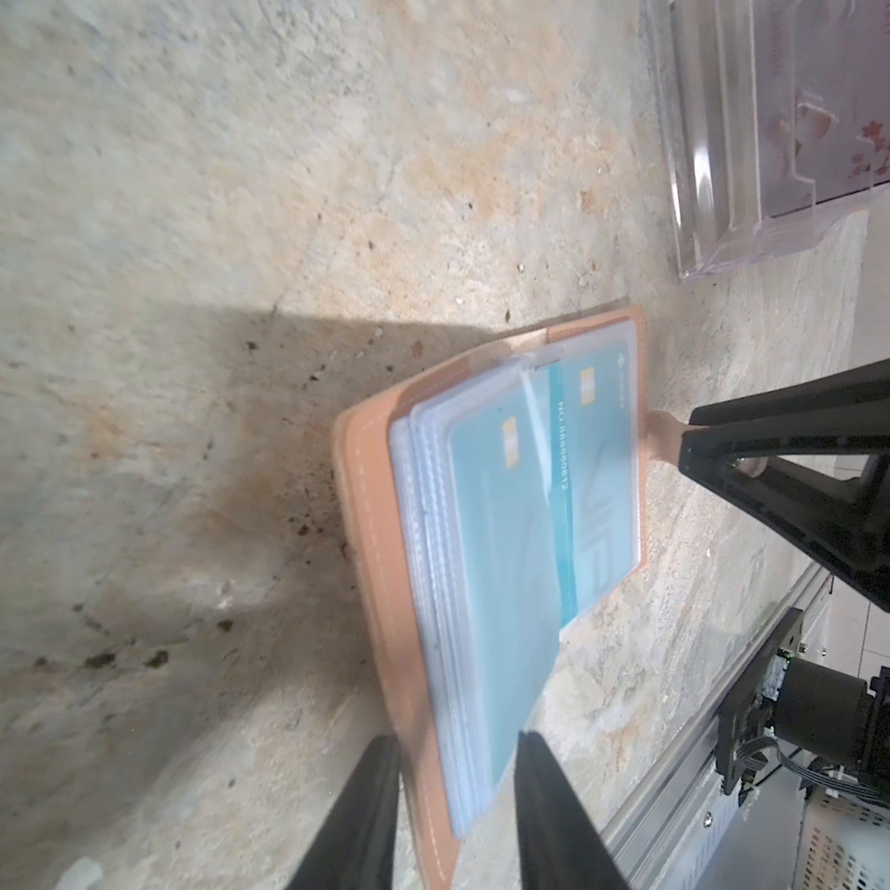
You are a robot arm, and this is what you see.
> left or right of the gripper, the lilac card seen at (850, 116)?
Right
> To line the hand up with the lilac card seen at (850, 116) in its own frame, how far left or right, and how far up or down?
Right: 163 mm, up: 119 mm
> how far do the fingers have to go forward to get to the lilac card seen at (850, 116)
177 mm
